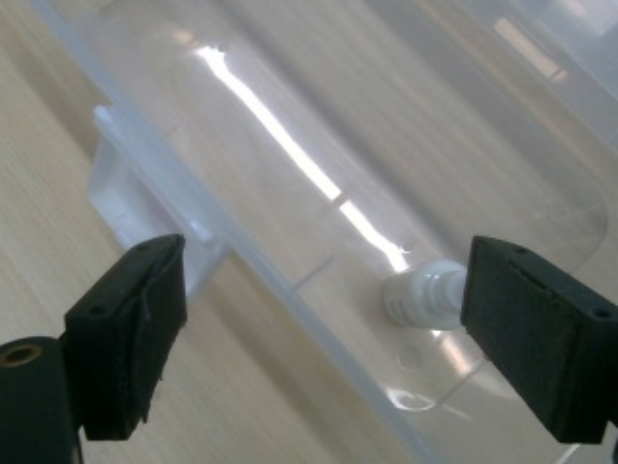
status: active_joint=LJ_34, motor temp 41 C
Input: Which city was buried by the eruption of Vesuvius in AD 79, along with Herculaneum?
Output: Pompeii
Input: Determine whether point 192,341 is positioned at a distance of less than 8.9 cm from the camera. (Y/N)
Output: N
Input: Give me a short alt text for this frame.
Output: Wrist-camera view of a gripper above a transparent plastic bin.
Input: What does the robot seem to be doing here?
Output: It seems to be picking up or placing a small bottle in a clear container.
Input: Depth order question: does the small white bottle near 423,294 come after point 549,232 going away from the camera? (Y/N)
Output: N
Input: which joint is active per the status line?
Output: LJ_34
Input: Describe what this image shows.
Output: Two dark gripper jaws are over a clear plastic container on a light wood-grain surface, with a small white bottle near the right jaw.
